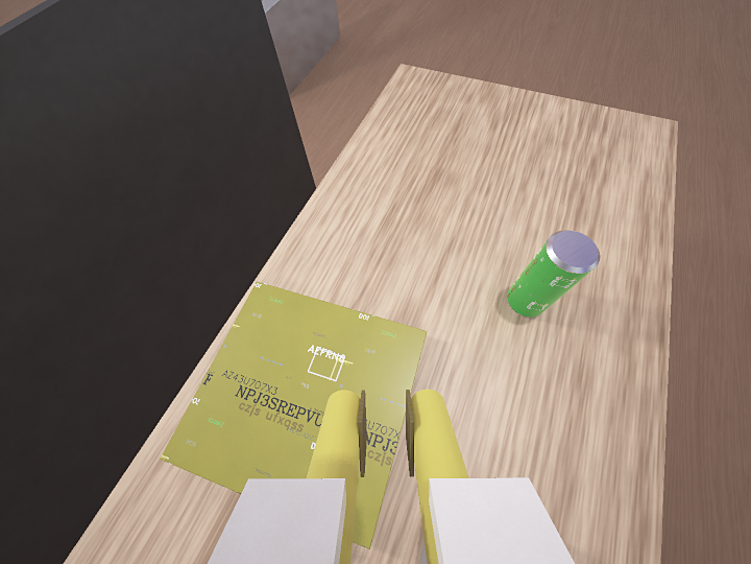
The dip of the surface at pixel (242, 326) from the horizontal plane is 0°.
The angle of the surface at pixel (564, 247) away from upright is 90°.
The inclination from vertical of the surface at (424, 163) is 90°.
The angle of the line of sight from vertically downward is 27°.
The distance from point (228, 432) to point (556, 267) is 0.403m.
